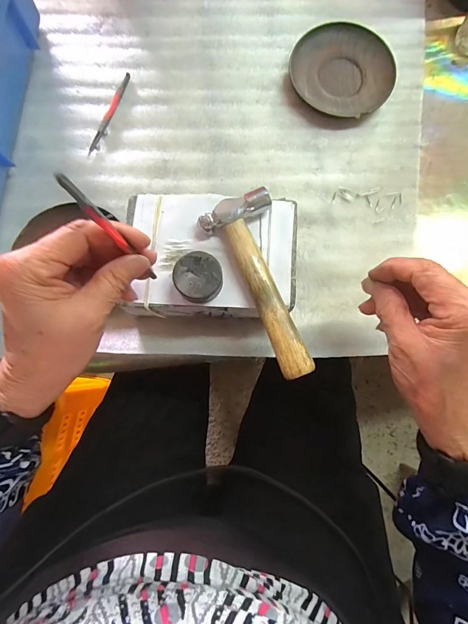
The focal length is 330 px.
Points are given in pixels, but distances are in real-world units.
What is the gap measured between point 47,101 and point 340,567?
0.563 m

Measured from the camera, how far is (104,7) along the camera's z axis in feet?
1.291

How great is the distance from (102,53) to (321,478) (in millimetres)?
563

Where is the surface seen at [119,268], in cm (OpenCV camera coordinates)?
(-7.4, -2.8, 21.3)

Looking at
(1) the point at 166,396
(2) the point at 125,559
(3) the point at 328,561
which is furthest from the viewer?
(1) the point at 166,396

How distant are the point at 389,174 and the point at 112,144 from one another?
30.1 cm

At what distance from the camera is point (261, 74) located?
1.226 ft

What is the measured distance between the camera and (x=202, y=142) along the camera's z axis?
0.355 meters

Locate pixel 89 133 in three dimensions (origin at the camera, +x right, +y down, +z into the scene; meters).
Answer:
(-0.156, -0.193, 0.358)

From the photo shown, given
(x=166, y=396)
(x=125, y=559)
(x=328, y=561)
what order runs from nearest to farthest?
1. (x=125, y=559)
2. (x=328, y=561)
3. (x=166, y=396)

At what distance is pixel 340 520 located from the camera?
0.373 metres

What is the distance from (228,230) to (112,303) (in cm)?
11.1

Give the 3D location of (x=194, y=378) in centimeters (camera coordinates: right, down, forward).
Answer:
(-5.0, 8.3, 41.4)

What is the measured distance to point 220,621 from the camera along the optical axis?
0.200 meters

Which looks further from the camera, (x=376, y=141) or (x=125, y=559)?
(x=376, y=141)

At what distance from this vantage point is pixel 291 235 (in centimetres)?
27.9

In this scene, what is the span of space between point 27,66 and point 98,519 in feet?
1.568

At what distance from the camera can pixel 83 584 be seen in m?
0.250

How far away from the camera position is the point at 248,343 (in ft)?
1.036

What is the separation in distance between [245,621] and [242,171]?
0.371 m

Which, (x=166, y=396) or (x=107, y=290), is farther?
(x=166, y=396)

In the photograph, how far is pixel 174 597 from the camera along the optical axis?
21.7 cm

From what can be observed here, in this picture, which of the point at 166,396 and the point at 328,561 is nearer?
the point at 328,561
